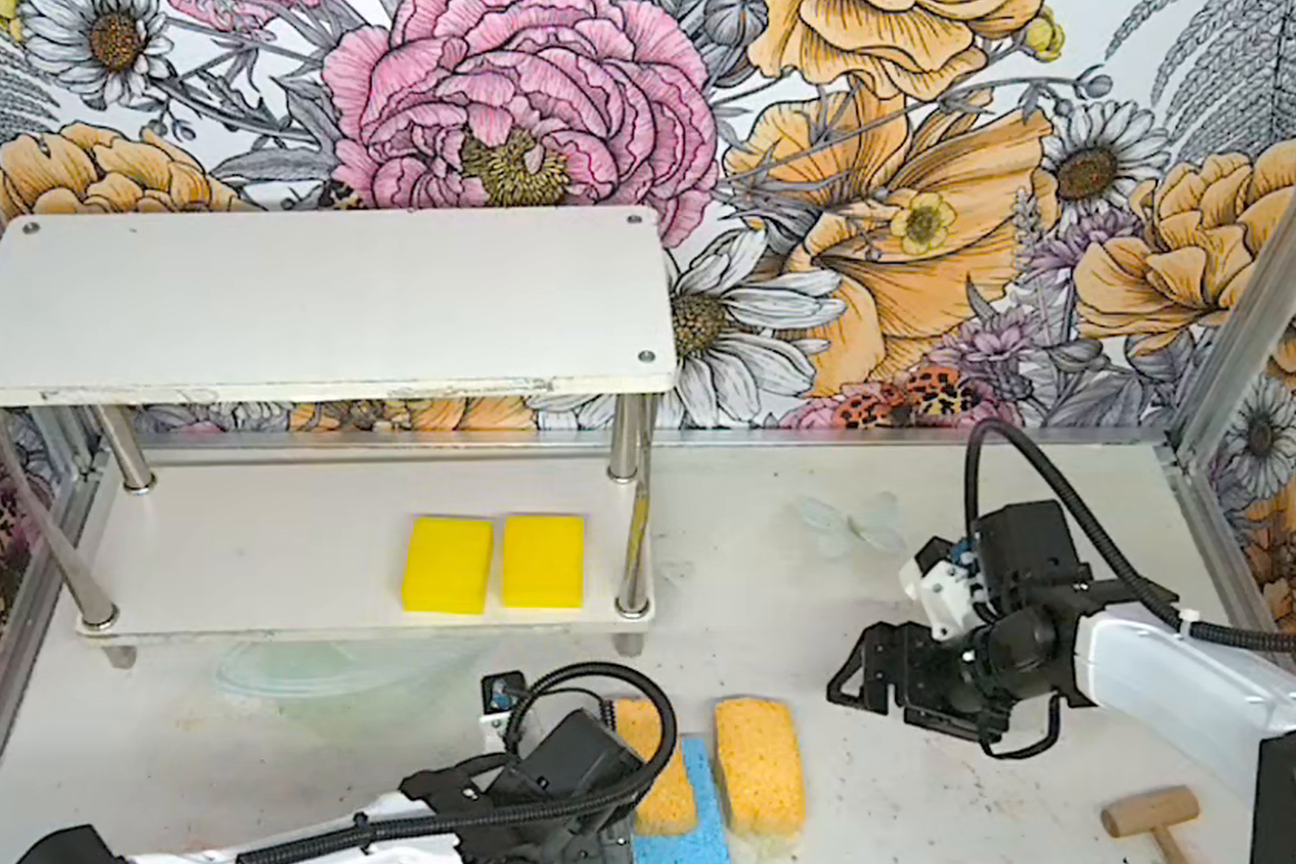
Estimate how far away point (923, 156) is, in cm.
104.5
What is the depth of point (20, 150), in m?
1.029
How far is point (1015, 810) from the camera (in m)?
0.968
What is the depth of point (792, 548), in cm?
116.3
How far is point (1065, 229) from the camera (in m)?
1.102
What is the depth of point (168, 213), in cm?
108.1
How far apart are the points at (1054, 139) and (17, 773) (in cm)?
105.1
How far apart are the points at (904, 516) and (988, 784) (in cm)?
31.1
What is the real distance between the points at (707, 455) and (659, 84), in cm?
40.4
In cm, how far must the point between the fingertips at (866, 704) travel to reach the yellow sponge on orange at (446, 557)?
38.2
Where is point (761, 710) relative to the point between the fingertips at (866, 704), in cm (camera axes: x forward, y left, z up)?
4.1, 8.0, -1.1
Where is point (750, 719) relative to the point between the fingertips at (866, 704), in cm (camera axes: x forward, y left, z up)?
3.5, 9.0, -1.8
